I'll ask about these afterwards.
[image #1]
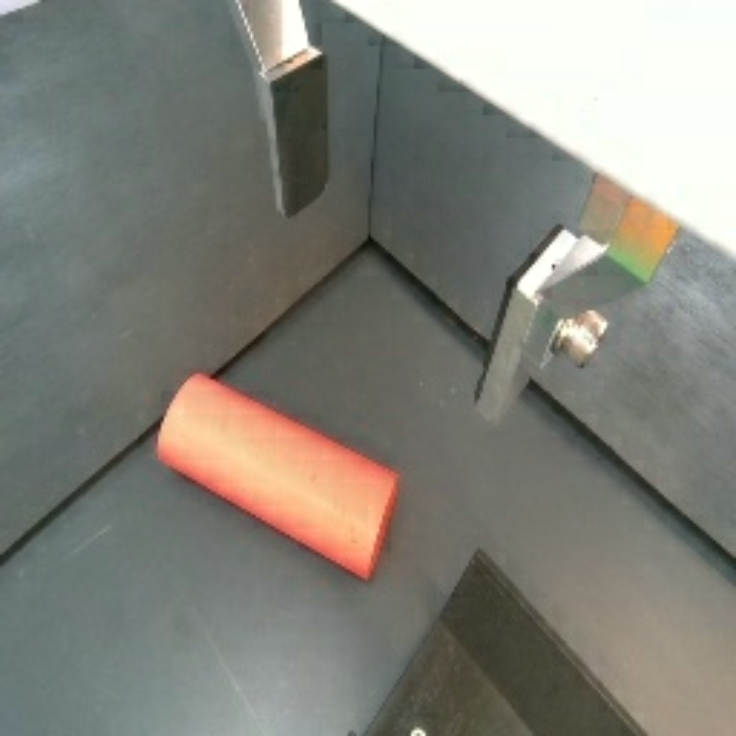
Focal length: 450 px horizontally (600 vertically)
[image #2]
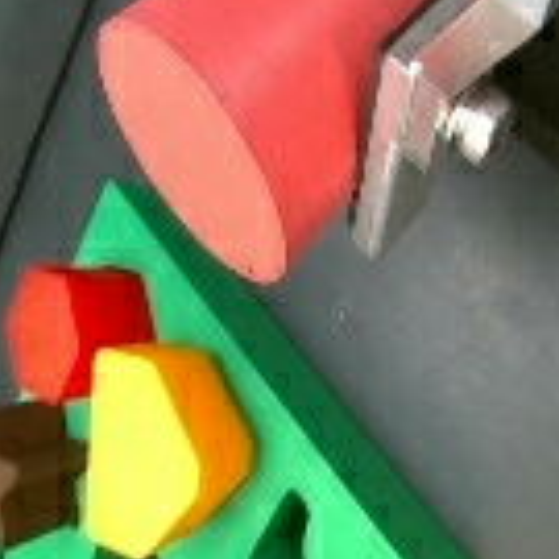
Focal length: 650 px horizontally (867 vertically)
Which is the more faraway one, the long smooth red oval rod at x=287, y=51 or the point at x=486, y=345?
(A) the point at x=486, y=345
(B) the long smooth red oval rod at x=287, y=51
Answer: A
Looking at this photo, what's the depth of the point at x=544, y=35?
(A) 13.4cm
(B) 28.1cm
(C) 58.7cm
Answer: B
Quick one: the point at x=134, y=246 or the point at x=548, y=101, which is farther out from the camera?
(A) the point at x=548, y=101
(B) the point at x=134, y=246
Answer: B
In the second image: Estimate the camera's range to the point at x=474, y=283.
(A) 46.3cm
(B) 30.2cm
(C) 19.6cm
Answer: B
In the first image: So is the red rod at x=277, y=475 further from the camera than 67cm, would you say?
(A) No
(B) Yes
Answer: A
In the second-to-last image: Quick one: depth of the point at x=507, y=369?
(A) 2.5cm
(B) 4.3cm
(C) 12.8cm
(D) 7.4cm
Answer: C
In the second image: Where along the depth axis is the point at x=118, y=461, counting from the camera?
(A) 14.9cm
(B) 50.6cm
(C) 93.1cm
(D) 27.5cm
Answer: D
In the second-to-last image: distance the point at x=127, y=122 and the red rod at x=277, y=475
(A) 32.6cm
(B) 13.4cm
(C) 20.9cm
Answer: C
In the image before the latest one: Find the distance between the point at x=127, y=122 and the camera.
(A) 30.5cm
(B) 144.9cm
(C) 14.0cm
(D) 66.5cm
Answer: A
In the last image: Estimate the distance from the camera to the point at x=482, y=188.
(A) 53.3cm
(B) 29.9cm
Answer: B
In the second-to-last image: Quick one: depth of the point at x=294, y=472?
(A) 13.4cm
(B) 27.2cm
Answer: B
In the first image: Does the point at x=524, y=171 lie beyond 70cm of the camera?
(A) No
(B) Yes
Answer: A
